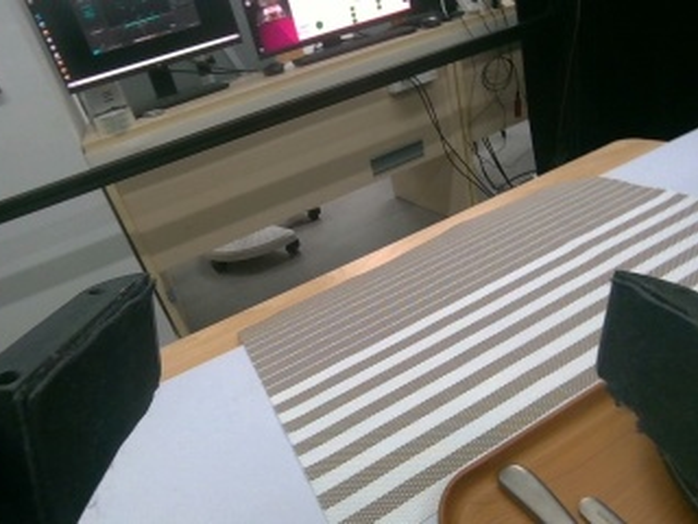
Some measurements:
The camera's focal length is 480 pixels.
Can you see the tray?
Yes.
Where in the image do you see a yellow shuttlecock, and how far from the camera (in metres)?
This photo doesn't show any yellow shuttlecock.
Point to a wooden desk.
(299, 140)
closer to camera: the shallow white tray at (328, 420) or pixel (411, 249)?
This photo doesn't show any shallow white tray.
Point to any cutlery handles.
(531, 494)
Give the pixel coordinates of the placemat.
(518, 295)
